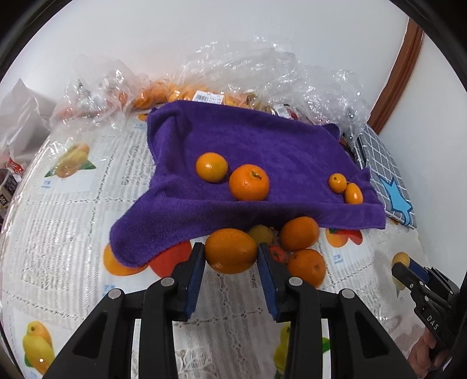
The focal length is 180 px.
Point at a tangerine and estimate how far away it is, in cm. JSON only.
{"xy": [248, 183], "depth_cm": 17.3}
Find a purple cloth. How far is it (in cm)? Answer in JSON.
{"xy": [180, 207], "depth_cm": 13.4}
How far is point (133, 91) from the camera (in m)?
0.236
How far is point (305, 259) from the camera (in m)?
0.144
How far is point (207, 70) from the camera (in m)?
0.298
